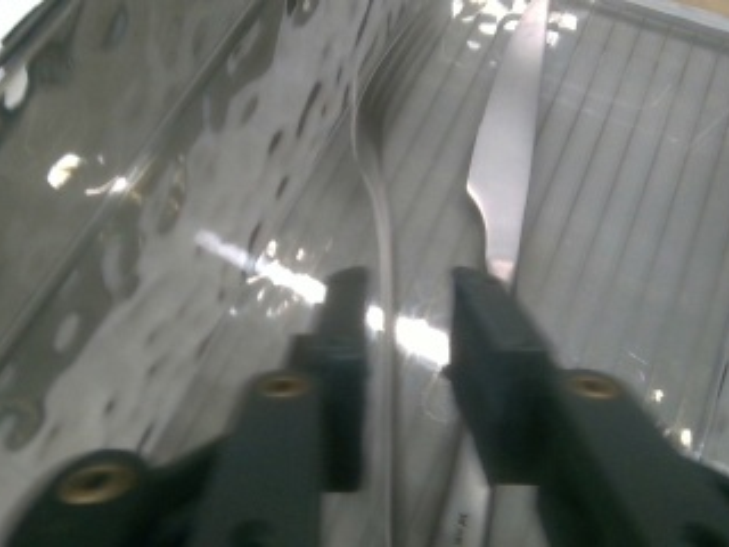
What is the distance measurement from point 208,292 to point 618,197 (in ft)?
0.469

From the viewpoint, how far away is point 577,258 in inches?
6.58

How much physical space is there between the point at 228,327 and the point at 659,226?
150 mm

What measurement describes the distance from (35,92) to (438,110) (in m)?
0.130

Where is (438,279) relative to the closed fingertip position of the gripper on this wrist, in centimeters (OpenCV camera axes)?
(1.6, -0.5, 5.4)

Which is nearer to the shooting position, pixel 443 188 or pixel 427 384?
pixel 427 384

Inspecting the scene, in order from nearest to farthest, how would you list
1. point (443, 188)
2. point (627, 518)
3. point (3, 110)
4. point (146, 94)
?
point (627, 518), point (3, 110), point (146, 94), point (443, 188)

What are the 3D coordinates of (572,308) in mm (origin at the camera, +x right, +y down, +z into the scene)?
(68, 12, 161)

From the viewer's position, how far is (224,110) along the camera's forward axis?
4.65 inches

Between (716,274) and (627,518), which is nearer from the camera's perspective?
(627,518)

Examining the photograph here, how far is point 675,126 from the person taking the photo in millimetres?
183

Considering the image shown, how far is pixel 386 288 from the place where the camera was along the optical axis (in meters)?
0.165

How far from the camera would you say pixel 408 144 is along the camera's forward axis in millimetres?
184

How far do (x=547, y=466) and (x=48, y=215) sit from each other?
0.133m

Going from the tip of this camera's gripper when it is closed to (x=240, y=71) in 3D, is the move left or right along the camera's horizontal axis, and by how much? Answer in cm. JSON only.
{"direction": "left", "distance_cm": 3.9}

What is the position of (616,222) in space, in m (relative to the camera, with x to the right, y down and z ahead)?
(0.087, -0.018, 0.171)

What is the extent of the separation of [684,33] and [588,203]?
0.089m

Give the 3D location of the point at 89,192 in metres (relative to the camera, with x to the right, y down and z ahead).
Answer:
(-0.079, -0.023, 0.142)

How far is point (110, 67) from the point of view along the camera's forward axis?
13.1cm

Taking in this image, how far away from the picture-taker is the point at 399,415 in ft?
0.497

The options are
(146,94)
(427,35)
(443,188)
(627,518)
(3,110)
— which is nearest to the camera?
(627,518)

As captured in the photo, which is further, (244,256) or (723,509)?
(244,256)

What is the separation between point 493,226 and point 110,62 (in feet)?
0.405

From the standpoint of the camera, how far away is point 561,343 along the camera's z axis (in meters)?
0.157

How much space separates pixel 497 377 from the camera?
0.076 m

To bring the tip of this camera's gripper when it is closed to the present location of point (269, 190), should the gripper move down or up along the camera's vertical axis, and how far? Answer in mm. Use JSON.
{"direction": "up", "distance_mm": 32}

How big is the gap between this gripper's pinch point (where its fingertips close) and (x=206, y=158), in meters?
0.059
